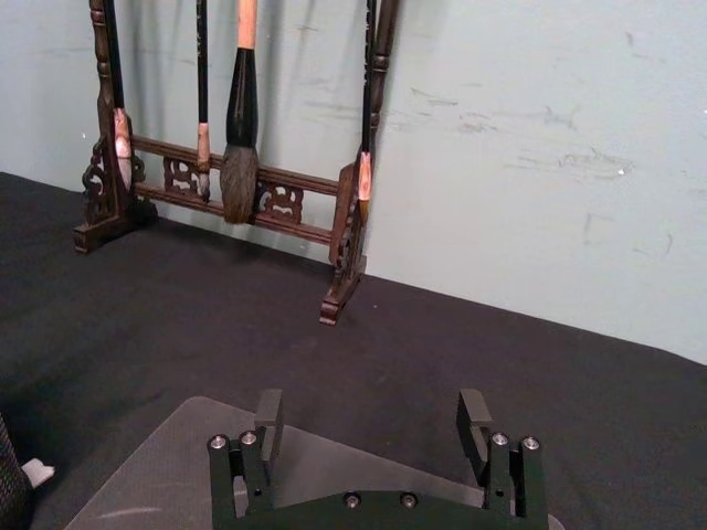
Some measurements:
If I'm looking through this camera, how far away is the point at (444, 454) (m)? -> The depth is 0.261m.
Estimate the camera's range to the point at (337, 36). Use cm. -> Roughly 36.6cm.
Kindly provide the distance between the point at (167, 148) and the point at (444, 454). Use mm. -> I get 343mm.
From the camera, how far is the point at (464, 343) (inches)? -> That's 14.2in.
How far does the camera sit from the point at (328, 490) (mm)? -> Close to 231mm.
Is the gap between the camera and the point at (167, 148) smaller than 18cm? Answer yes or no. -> no
